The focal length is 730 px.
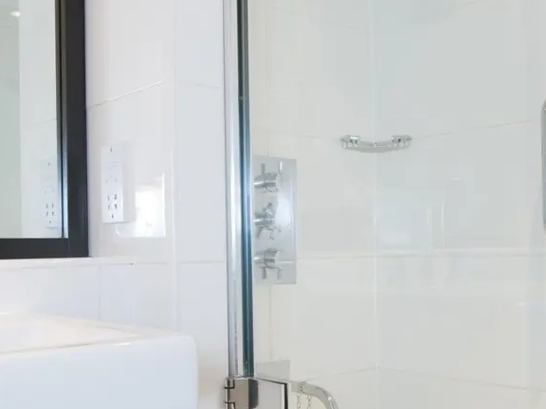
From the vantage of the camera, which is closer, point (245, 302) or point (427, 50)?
point (245, 302)

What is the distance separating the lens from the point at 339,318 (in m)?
1.65

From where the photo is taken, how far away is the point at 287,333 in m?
1.51

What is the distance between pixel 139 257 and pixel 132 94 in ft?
1.00

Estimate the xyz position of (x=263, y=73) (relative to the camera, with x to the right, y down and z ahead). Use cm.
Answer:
(-2, -26, 151)

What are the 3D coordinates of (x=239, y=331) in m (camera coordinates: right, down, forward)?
(-0.06, 0.24, 1.39)

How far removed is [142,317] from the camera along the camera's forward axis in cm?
134

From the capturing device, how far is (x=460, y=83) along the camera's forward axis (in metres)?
1.65

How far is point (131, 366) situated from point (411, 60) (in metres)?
1.17

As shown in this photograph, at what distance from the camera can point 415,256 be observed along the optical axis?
1.69m

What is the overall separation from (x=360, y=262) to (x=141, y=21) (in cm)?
73

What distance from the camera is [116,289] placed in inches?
53.5

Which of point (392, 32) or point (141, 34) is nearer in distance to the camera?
point (141, 34)

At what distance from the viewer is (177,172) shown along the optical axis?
1.31 meters

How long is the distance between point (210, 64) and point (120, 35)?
0.19 meters

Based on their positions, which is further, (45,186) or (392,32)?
(392,32)

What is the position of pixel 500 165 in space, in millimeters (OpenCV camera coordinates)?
(486, -83, 1552)

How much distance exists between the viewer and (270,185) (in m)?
1.49

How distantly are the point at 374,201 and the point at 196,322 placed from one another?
60cm

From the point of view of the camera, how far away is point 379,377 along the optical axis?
1.69 meters

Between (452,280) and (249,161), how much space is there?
1.81 ft
